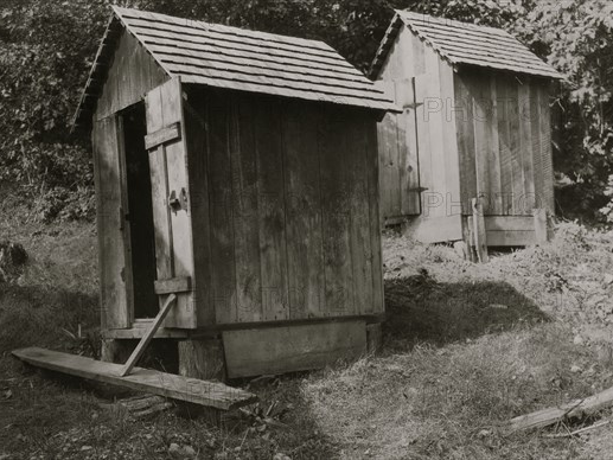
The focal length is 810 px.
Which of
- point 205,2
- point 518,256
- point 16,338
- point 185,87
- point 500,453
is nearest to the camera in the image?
point 500,453

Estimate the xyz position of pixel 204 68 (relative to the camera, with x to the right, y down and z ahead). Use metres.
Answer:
(-0.97, -1.54, 7.67)

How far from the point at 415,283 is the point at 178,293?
13.5 feet

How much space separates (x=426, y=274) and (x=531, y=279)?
1497 mm

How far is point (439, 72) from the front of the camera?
1228 centimetres

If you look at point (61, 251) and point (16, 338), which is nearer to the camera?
point (16, 338)

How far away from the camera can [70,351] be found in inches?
362

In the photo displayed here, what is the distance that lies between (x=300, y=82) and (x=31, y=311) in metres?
4.26

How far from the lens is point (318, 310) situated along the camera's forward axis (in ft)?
27.0

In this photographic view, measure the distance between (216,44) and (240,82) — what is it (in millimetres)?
915

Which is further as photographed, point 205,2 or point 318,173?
point 205,2

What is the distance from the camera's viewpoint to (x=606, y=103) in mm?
16328

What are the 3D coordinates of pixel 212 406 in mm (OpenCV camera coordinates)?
(-692, 1301, 5961)

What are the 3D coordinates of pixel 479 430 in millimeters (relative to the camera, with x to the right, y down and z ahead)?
(1340, 1556, 6253)

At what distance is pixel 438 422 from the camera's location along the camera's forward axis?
6.37 m

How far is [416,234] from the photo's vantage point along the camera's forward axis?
12.6 metres

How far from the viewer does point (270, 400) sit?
23.2 ft

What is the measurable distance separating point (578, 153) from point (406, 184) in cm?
457

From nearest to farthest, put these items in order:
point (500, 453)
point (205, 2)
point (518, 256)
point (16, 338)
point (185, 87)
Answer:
point (500, 453)
point (185, 87)
point (16, 338)
point (518, 256)
point (205, 2)

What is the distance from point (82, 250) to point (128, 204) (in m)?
3.96

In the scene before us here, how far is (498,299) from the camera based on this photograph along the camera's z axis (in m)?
10.3

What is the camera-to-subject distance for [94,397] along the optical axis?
7.44m
